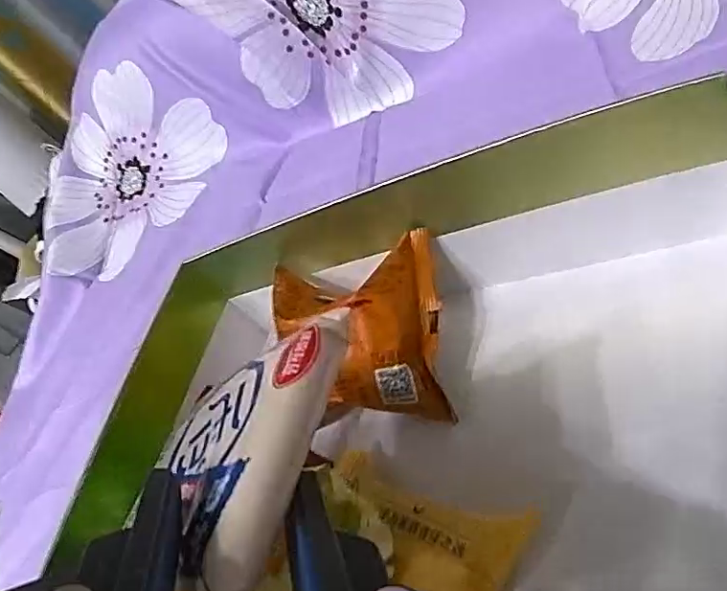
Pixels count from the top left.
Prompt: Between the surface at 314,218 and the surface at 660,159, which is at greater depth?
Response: the surface at 314,218

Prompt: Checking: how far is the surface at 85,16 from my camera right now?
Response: approx. 87.6 centimetres

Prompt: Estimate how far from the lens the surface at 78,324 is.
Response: approx. 50.0 centimetres

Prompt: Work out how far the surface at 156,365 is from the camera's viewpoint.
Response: approx. 26.9 centimetres

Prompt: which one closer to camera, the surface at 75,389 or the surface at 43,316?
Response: the surface at 75,389

